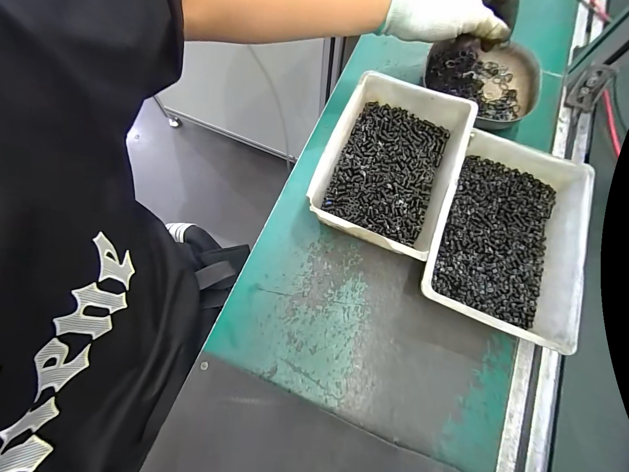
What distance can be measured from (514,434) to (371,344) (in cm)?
15.3

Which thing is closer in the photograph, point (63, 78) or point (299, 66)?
point (63, 78)

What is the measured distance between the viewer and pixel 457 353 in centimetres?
29.4

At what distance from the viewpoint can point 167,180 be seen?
1.154m

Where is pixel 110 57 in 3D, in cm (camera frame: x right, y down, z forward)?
(-15.1, -13.2, 21.1)

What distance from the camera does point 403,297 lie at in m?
0.312

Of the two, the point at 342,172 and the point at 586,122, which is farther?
the point at 586,122

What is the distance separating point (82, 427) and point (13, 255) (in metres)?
0.168

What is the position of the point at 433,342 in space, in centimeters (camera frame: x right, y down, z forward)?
(12.4, 11.1, 29.7)

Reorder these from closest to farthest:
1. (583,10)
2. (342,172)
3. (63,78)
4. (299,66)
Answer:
(63,78), (342,172), (583,10), (299,66)

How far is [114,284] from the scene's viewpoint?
0.237 metres

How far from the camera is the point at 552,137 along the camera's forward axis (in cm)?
38.5

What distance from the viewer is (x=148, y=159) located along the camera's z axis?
1147 mm

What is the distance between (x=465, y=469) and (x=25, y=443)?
1.164 feet

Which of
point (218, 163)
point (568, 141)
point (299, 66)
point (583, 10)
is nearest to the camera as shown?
point (568, 141)

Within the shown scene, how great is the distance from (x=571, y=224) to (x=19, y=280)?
45.9 cm

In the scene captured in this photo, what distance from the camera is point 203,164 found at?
1.187 metres

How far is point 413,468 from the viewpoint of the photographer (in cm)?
25.9

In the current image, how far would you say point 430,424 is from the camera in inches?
10.82

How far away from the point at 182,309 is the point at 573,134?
0.554 meters

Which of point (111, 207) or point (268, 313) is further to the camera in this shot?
point (268, 313)

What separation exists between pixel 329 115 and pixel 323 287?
0.241m

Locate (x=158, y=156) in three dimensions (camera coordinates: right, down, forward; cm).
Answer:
(-63.4, -32.4, 116.0)
